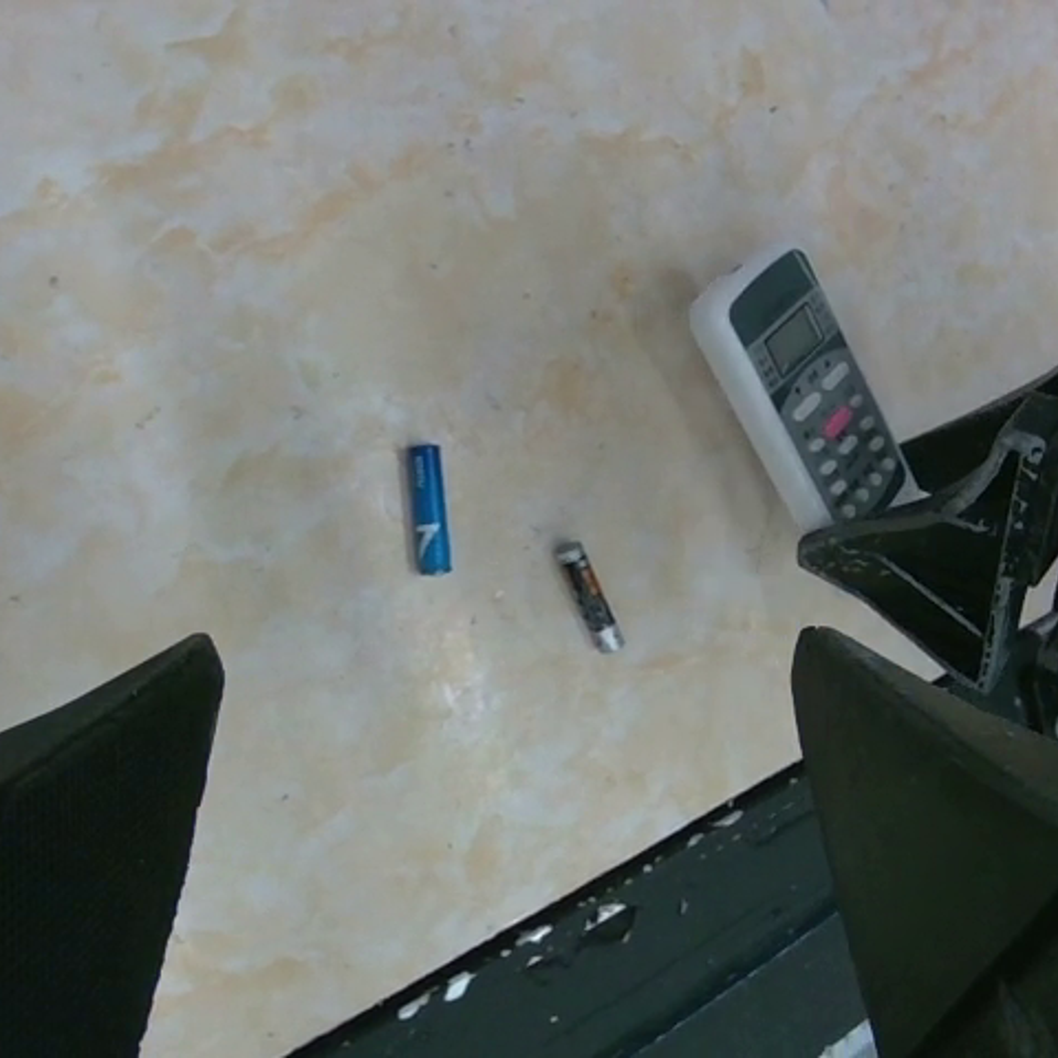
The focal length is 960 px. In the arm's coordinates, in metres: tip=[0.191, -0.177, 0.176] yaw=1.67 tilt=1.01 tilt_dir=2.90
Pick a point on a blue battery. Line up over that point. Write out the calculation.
Blue battery: at (428, 461)
Going straight down, the gripper lands at: (263, 615)
Gap right in the image ≈ 0.050 m
Gap up in the image ≈ 0.048 m
Image right, in the arm's axes = (cos(yaw), sin(yaw)) = (cos(1.67), sin(1.67)) = (-0.099, 0.995)
Image up, in the arm's axes = (-sin(yaw), cos(yaw)) = (-0.995, -0.099)
Move = gap right · image right + gap up · image up = 0.050 · (-0.099, 0.995) + 0.048 · (-0.995, -0.099) = (-0.053, 0.045) m
Goal = tip + move = (0.191, -0.177) + (-0.053, 0.045) = (0.138, -0.132) m
Distance to move = √((-0.053)² + 0.045²) = 0.070 m
Lined up already (within 0.02 m)? 0.070 ≥ 0.02, so no
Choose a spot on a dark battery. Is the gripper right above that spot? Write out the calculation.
Dark battery: at (569, 552)
Going straight down, the gripper lands at: (263, 615)
Gap right in the image ≈ 0.105 m
Gap up in the image ≈ 0.020 m
Image right, in the arm's axes = (cos(yaw), sin(yaw)) = (cos(1.67), sin(1.67)) = (-0.099, 0.995)
Image up, in the arm's axes = (-sin(yaw), cos(yaw)) = (-0.995, -0.099)
Move = gap right · image right + gap up · image up = 0.105 · (-0.099, 0.995) + 0.020 · (-0.995, -0.099) = (-0.030, 0.102) m
Goal = tip + move = (0.191, -0.177) + (-0.030, 0.102) = (0.161, -0.075) m
Distance to move = √((-0.030)² + 0.102²) = 0.106 m
Lined up (within 0.02 m)? 0.106 ≥ 0.02, so no
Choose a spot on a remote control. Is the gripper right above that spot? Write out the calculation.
Remote control: at (765, 325)
Going straight down, the gripper lands at: (263, 615)
Gap right in the image ≈ 0.153 m
Gap up in the image ≈ 0.095 m
Image right, in the arm's axes = (cos(yaw), sin(yaw)) = (cos(1.67), sin(1.67)) = (-0.099, 0.995)
Image up, in the arm's axes = (-sin(yaw), cos(yaw)) = (-0.995, -0.099)
Move = gap right · image right + gap up · image up = 0.153 · (-0.099, 0.995) + 0.095 · (-0.995, -0.099) = (-0.110, 0.143) m
Goal = tip + move = (0.191, -0.177) + (-0.110, 0.143) = (0.081, -0.034) m
Distance to move = √((-0.110)² + 0.143²) = 0.180 m
Lined up (within 0.02 m)? 0.180 ≥ 0.02, so no
